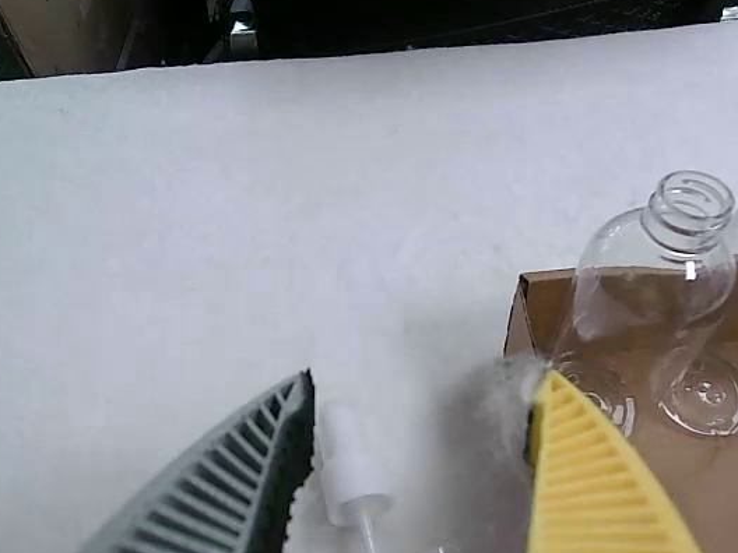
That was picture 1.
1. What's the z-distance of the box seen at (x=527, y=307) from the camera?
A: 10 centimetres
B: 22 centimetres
B
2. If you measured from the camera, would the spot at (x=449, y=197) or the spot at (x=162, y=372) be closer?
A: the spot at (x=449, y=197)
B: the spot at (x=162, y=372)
B
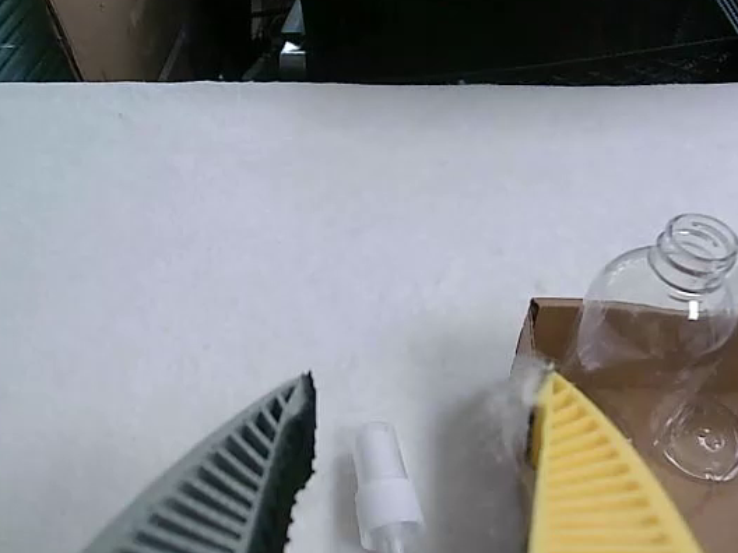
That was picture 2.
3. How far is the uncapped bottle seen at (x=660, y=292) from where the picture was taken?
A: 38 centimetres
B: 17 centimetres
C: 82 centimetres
B
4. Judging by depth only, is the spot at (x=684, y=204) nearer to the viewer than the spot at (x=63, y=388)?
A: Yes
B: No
B
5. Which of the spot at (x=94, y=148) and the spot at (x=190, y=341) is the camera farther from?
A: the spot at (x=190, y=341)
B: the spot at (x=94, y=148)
B
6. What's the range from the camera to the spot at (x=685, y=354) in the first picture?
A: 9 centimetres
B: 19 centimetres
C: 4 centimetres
B
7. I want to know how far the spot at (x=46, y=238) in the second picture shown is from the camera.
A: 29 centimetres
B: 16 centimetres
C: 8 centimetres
A
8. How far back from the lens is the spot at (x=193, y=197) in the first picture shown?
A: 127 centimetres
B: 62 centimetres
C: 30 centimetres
C
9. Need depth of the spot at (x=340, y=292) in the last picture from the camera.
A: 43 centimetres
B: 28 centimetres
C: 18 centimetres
B
